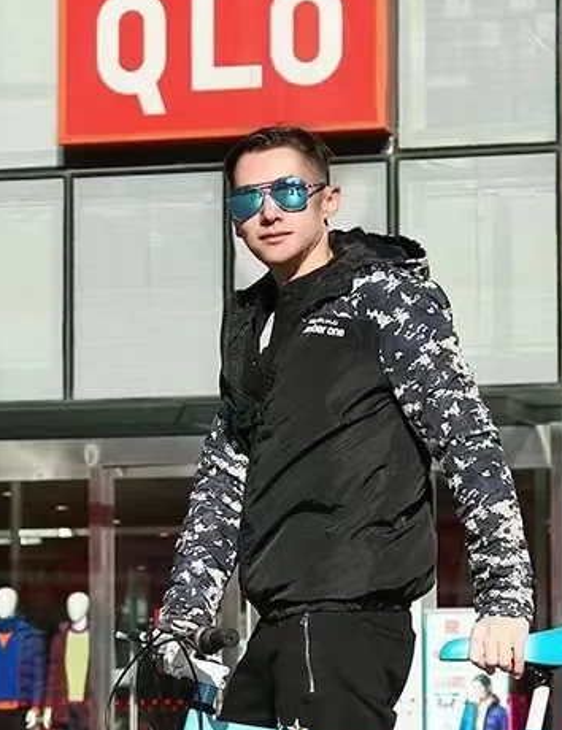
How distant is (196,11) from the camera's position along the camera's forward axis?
2021 centimetres

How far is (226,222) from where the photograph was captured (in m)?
20.0

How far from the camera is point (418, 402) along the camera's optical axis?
5449 mm

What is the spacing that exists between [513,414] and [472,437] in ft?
45.4

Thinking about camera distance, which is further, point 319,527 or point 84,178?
point 84,178

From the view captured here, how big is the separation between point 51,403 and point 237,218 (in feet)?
47.4

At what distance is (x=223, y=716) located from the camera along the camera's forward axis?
17.9 ft

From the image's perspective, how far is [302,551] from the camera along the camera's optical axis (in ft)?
17.7

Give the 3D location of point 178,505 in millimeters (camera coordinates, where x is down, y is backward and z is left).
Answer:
(1069, -20447, 780)

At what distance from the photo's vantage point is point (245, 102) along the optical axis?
20.1 meters

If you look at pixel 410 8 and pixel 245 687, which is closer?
pixel 245 687

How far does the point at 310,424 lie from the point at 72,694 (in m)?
15.0

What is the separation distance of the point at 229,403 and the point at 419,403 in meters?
0.44

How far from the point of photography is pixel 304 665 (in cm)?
532

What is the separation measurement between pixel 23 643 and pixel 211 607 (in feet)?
48.6

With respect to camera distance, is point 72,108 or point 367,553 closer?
point 367,553

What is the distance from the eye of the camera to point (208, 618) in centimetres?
559

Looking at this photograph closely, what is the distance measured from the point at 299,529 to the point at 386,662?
32 centimetres

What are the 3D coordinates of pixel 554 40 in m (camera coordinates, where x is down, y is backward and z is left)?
(-2.35, -19.56, -1.99)

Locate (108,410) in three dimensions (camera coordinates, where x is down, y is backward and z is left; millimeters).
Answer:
(329, -19501, 1245)

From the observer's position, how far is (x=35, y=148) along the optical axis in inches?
811
